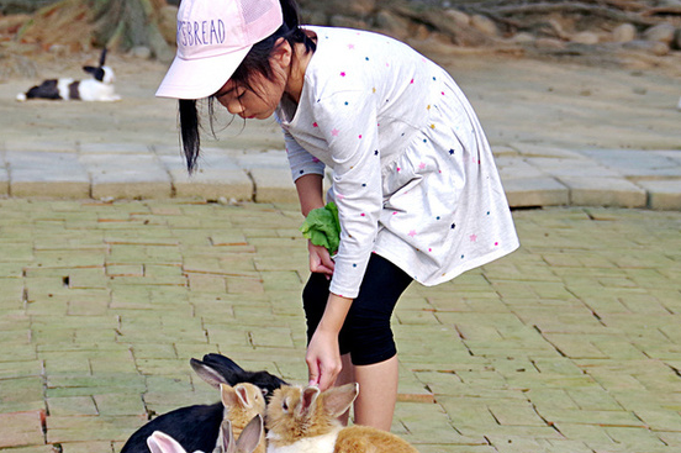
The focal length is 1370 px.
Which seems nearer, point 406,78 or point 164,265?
point 406,78

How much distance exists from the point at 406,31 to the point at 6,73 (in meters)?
3.50

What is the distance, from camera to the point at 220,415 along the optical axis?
3519 mm

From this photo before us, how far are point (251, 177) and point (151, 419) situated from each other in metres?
3.28

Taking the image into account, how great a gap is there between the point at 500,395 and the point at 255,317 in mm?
1113

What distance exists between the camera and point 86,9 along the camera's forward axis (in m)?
11.3

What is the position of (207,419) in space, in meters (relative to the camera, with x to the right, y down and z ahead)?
(-0.34, 0.50, 3.53)

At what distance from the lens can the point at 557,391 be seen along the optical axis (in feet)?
15.9

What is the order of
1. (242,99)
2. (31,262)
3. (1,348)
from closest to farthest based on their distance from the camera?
(242,99), (1,348), (31,262)

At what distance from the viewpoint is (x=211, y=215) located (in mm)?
6856

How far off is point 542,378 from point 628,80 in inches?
258

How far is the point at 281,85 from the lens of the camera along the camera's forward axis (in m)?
3.18

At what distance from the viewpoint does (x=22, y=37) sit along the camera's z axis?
1104cm

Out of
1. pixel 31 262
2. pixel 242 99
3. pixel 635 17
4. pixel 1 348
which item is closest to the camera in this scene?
pixel 242 99

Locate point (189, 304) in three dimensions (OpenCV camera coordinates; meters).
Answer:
(-0.61, 0.31, 5.52)

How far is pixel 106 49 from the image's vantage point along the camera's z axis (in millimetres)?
10907

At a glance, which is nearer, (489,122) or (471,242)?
(471,242)

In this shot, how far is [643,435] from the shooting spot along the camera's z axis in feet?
14.8

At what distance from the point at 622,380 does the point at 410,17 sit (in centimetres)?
739

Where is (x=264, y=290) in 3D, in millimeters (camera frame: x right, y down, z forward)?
(-319, 270, 5761)

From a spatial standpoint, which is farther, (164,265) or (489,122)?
(489,122)

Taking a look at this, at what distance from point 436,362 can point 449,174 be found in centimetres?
170

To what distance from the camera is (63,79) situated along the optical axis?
389 inches
